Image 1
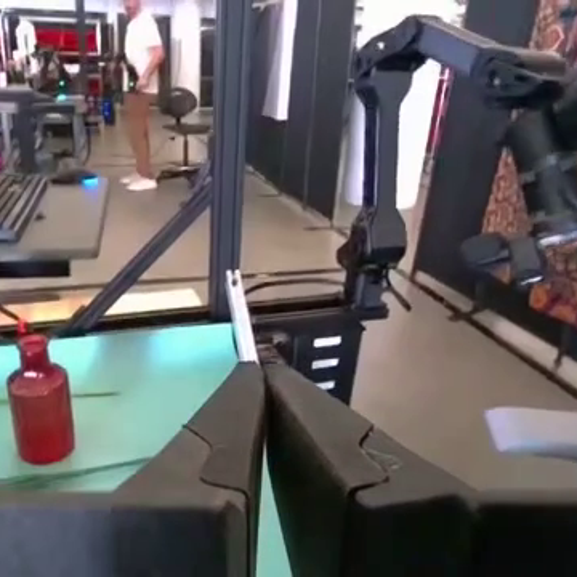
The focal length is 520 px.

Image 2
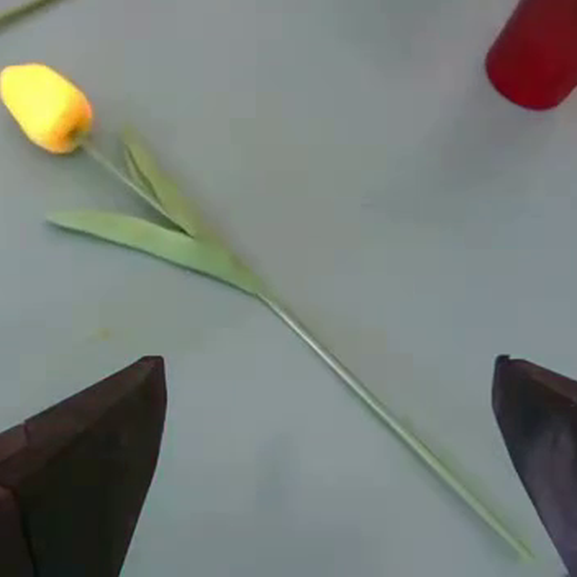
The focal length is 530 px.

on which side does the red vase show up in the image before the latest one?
left

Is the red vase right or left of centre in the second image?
right

